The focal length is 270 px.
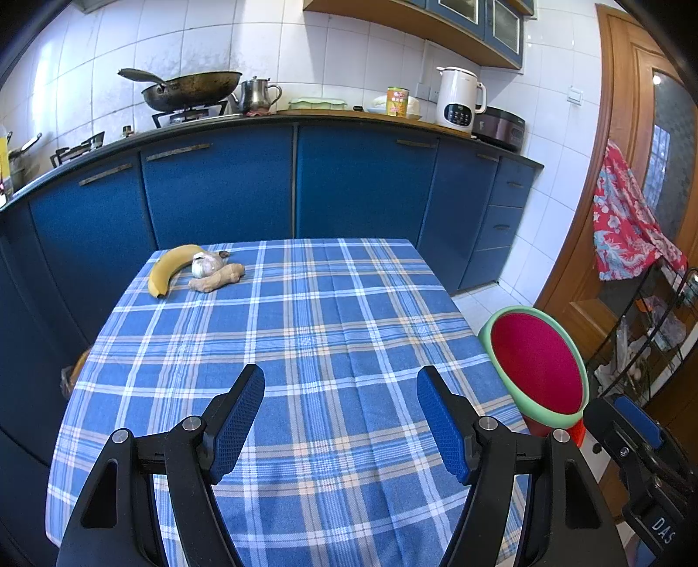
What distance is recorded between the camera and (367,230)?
830 millimetres

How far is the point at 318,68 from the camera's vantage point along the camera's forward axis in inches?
32.47

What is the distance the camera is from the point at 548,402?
40.4 centimetres

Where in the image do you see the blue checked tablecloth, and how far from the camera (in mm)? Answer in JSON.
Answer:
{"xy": [306, 349], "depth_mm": 311}

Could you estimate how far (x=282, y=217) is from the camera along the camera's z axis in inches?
26.98

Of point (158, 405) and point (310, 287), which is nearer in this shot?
point (158, 405)

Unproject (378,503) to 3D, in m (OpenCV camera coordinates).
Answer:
(0.030, 0.173, 0.177)

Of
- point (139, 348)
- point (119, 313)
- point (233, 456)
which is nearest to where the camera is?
point (233, 456)

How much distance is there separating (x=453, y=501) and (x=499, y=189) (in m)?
1.208

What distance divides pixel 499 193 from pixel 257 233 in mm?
1035

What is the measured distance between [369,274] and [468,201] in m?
0.768

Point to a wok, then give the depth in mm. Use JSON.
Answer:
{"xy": [192, 90], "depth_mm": 475}

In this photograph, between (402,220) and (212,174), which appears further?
(402,220)

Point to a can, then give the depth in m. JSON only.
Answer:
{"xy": [397, 101], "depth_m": 0.711}

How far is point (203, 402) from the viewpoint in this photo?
0.237 m

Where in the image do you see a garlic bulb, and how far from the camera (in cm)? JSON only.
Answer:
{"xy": [205, 264], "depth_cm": 38.8}

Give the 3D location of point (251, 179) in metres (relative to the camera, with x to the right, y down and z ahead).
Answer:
(-0.222, -0.287, 0.585)

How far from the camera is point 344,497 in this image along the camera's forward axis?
0.181 meters

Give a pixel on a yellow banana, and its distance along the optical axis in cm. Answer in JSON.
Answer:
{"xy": [168, 267], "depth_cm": 38.5}

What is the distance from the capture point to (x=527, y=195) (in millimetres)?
1107

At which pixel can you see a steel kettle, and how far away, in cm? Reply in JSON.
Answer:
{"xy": [258, 94], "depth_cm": 73.5}

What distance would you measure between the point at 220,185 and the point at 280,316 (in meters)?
0.417

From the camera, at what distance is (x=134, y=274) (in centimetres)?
56.3
